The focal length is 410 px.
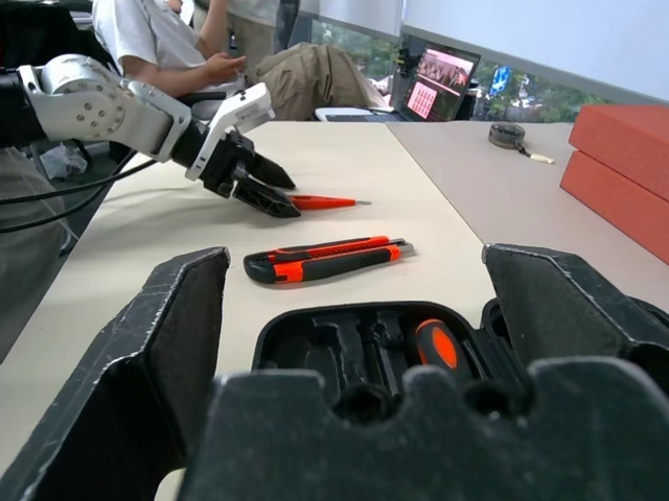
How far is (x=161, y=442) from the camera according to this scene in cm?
6.4

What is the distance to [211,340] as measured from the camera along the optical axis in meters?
0.083

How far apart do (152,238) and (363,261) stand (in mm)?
202

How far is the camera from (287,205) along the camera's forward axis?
0.435m

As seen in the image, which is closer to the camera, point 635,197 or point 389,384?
point 389,384

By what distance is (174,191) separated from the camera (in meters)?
0.476

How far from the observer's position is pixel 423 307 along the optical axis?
29.3 centimetres

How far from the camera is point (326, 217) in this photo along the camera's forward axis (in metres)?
0.451

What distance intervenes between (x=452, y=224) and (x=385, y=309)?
20.4 cm

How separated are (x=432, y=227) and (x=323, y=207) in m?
0.122

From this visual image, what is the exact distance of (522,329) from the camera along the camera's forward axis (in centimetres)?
8.6

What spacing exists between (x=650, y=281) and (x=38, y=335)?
527 millimetres

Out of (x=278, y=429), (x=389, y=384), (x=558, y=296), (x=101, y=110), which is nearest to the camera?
(x=278, y=429)

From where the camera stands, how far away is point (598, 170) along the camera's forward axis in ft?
1.603

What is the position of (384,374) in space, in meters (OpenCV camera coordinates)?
(0.034, 0.078, 0.259)

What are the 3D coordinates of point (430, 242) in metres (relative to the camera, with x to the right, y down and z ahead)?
(0.102, -0.008, 0.426)

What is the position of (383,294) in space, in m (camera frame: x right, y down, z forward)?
(0.044, 0.038, 0.351)

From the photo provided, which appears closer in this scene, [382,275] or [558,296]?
[558,296]

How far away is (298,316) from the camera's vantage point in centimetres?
28.2

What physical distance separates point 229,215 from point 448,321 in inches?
10.11

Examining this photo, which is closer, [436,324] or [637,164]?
[436,324]

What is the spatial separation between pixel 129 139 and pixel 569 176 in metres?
0.522

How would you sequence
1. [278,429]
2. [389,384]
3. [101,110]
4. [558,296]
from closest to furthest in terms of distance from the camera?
1. [278,429]
2. [558,296]
3. [389,384]
4. [101,110]
